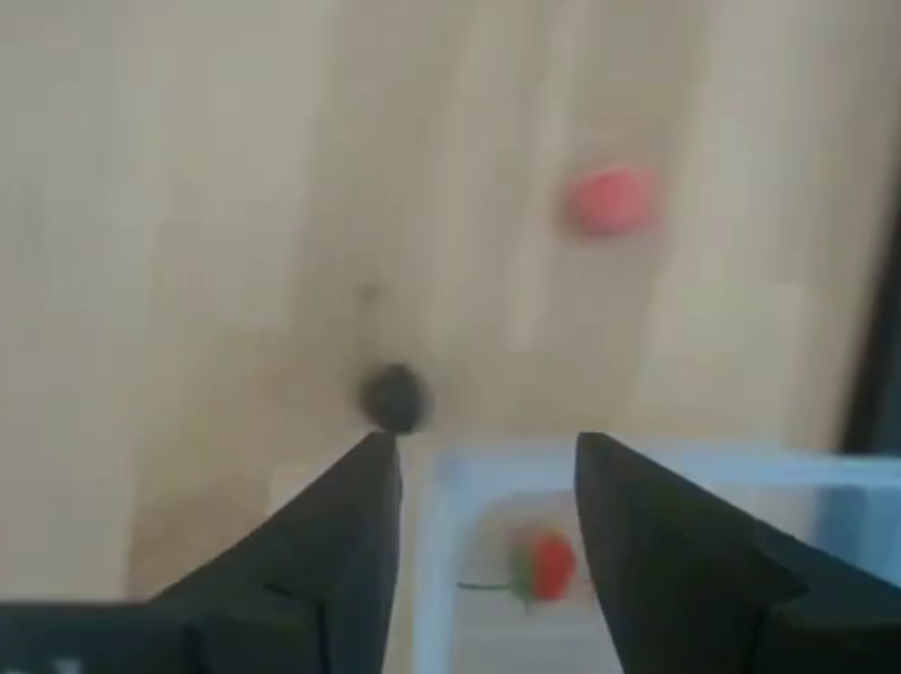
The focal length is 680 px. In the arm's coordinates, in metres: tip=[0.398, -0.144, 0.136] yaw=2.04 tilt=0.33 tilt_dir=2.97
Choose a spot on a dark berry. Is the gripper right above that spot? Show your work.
Dark berry: at (396, 400)
Where the gripper would land: (360, 370)
Gap right in the image ≈ 0.012 m
Gap up in the image ≈ -0.010 m
Image right, in the arm's axes = (cos(yaw), sin(yaw)) = (cos(2.04), sin(2.04)) = (-0.452, 0.892)
Image up, in the arm's axes = (-sin(yaw), cos(yaw)) = (-0.892, -0.452)
Move = gap right × image right + gap up × image up = 0.012 × (-0.452, 0.892) + (-0.010) × (-0.892, -0.452) = (0.003, 0.015) m
Target = tip + move = (0.398, -0.144) + (0.003, 0.015) = (0.401, -0.129) m
Length of the move = √(0.003² + 0.015²) = 0.015 m
Lined up (within 0.02 m)? 0.015 < 0.02, so yes
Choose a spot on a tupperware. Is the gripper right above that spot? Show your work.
Tupperware: at (529, 666)
Where the gripper would land: (360, 370)
Gap right in the image ≈ 0.071 m
Gap up in the image ≈ -0.127 m
Image right, in the arm's axes = (cos(yaw), sin(yaw)) = (cos(2.04), sin(2.04)) = (-0.452, 0.892)
Image up, in the arm's axes = (-sin(yaw), cos(yaw)) = (-0.892, -0.452)
Move = gap right × image right + gap up × image up = 0.071 × (-0.452, 0.892) + (-0.127) × (-0.892, -0.452) = (0.081, 0.121) m
Target = tip + move = (0.398, -0.144) + (0.081, 0.121) = (0.479, -0.023) m
Length of the move = √(0.081² + 0.121²) = 0.146 m
Lined up (within 0.02 m)? 0.146 ≥ 0.02, so no
